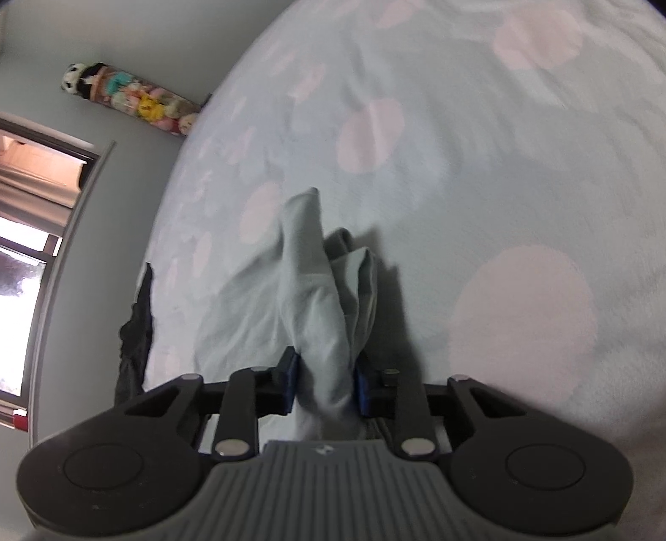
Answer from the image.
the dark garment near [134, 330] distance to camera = 24.1 inches
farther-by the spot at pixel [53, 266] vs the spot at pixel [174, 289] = 29.0 inches
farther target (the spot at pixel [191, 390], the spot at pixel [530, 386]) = The spot at pixel [530, 386]
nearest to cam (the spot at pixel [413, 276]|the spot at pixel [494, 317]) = The spot at pixel [494, 317]
